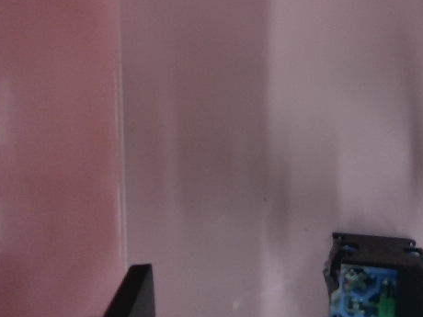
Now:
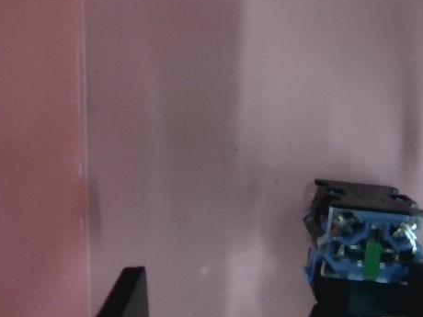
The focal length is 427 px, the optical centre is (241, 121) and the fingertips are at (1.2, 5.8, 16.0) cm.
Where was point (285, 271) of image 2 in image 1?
out of view
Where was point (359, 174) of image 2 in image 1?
[376, 226]
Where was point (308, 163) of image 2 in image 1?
[329, 214]
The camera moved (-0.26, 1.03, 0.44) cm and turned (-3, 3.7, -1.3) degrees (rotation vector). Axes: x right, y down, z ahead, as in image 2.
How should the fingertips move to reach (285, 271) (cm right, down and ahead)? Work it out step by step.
Match in image 1: out of view, so can't triangulate
Estimated depth ~ 17.1 cm
Right of the camera = (x - centre x) * depth / focal length = (285 - 241) * 17.1 / 427 = 1.8 cm
Down from the camera = (y - centre y) * depth / focal length = (271 - 121) * 17.1 / 427 = 6.0 cm
From the fingertips = (right, down, depth) - fingertips = (1.8, 6.0, 17.1) - (1.2, 5.8, 16.0) = (0.6, 0.2, 1.1) cm
Between the fingers? maybe
